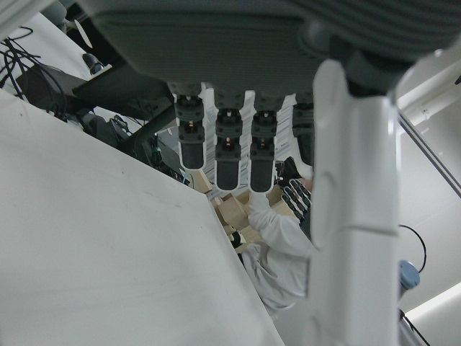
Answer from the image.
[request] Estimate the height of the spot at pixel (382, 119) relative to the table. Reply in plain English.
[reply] Measured up from the table, the spot at pixel (382, 119) is at 35 cm.
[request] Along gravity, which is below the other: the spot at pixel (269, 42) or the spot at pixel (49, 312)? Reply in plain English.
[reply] The one that's lower is the spot at pixel (49, 312).
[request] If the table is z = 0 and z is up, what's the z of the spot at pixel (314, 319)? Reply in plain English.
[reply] Measured up from the table, the spot at pixel (314, 319) is at 32 cm.
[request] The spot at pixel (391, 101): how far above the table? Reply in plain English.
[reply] Measured up from the table, the spot at pixel (391, 101) is at 36 cm.
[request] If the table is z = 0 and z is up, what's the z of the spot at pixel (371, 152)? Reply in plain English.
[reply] Measured up from the table, the spot at pixel (371, 152) is at 35 cm.
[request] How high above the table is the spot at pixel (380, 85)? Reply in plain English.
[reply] The spot at pixel (380, 85) is 36 cm above the table.
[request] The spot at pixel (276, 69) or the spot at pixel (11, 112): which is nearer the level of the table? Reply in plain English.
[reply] Of the spot at pixel (276, 69) and the spot at pixel (11, 112), the spot at pixel (11, 112) is lower.
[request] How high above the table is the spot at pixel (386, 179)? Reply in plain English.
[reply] Measured up from the table, the spot at pixel (386, 179) is at 35 cm.
